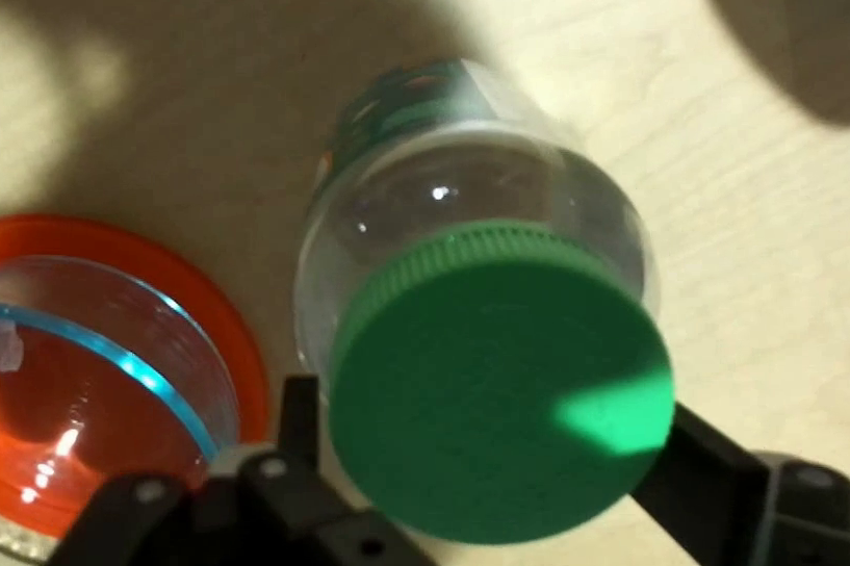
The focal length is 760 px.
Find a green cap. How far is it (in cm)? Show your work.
Location: (501, 391)
Edge pixels: (360, 488), (624, 290)
Span in pixels = sqrt((624 - 360)^2 + (488 - 290)^2) = 330 px
True span: about 5.8 cm
Distance = focal length * true span / span in pixels = 760 * 5.8 / 330 = 13.4 cm
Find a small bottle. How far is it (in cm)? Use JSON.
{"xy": [479, 339], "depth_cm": 12.8}
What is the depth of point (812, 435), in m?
0.317
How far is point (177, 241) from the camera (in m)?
0.292
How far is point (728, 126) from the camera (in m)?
0.262
